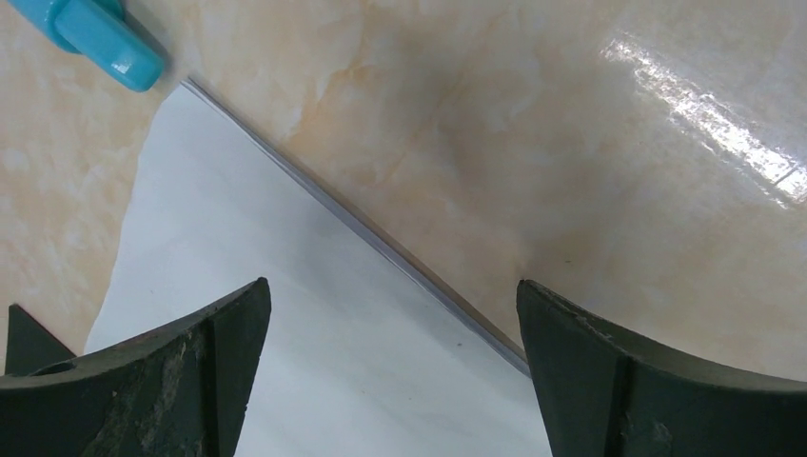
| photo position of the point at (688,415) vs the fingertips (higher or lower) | lower |
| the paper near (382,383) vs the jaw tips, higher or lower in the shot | lower |
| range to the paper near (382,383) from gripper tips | 63 millimeters |
